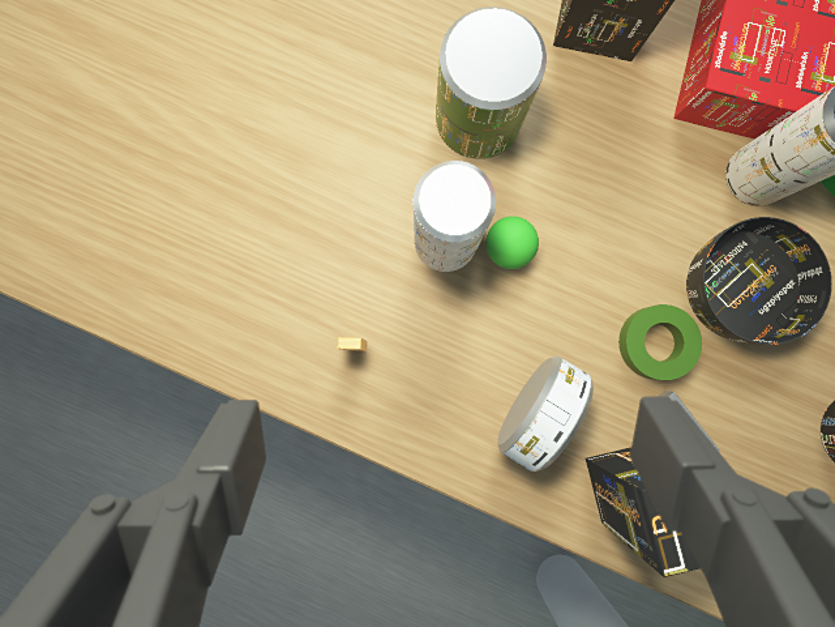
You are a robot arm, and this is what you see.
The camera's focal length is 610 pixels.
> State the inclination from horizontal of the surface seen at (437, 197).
0°
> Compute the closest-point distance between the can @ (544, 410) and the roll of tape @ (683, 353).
46 millimetres
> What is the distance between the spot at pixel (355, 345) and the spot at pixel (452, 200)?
137 millimetres
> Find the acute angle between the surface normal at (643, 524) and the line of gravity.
90°
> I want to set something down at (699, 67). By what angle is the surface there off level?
90°
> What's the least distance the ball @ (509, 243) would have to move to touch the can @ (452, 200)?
6 millimetres
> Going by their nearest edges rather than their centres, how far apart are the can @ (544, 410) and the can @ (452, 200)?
99 millimetres
